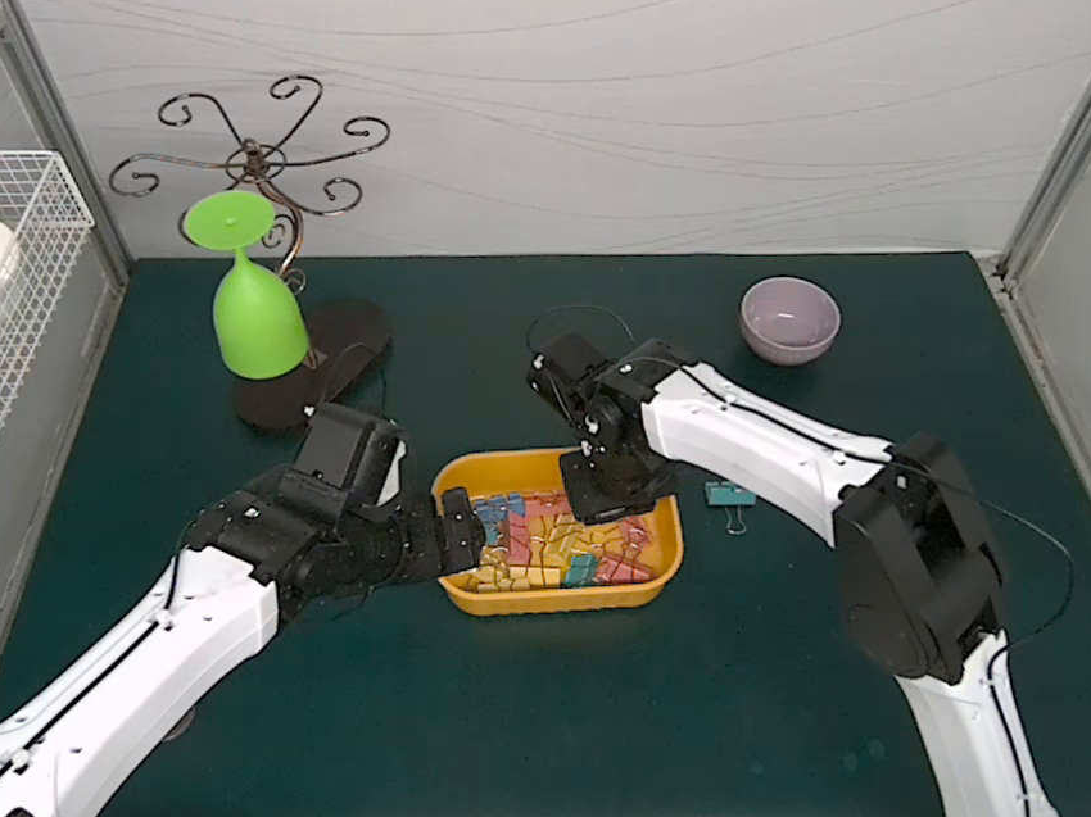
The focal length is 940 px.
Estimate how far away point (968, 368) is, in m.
1.148
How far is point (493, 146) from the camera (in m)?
1.126
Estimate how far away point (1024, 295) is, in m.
1.292
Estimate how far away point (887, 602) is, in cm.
54.7
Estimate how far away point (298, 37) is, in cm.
101.5
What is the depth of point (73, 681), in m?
0.473
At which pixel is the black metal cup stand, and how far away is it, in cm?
(345, 339), 113.9 cm
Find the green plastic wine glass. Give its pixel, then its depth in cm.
(262, 331), 87.0 cm
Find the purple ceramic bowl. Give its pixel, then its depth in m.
(788, 320), 1.147 m
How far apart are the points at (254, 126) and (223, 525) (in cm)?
47.5
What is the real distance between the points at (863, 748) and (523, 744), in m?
0.308
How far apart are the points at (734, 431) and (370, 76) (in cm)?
64.7
